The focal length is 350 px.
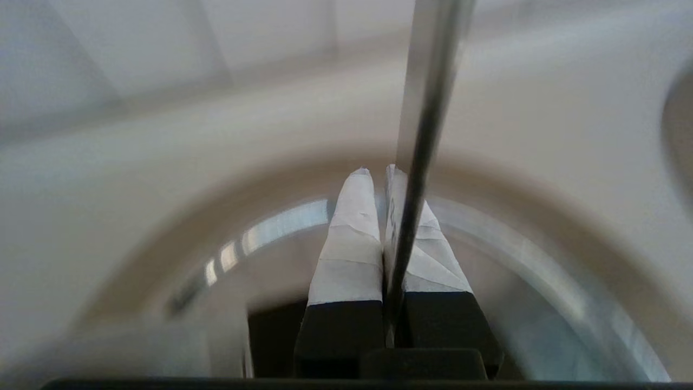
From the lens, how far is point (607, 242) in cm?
19.6

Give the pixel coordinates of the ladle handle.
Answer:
[427,108]

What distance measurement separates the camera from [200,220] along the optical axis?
0.23 meters

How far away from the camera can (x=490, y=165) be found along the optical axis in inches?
9.17

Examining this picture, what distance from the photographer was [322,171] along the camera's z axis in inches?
9.40

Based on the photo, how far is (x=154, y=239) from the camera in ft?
0.72

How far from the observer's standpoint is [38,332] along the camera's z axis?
0.618 feet

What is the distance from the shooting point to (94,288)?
0.20 m

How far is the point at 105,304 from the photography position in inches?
7.90
